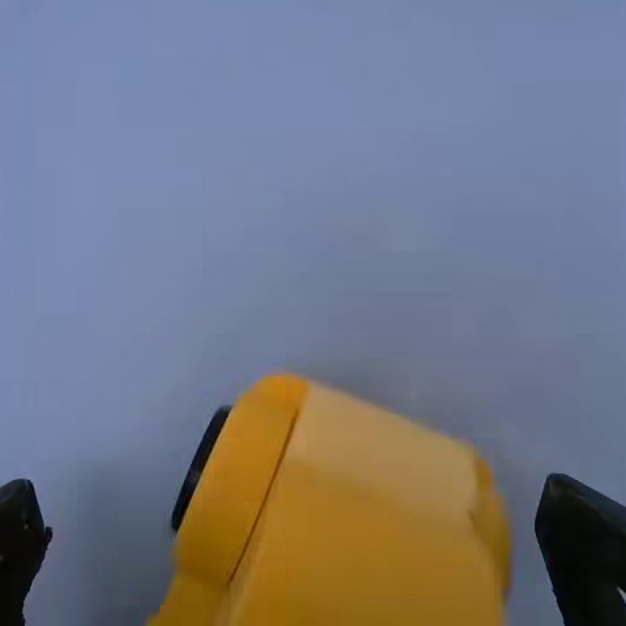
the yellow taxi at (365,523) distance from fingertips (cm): 2.0
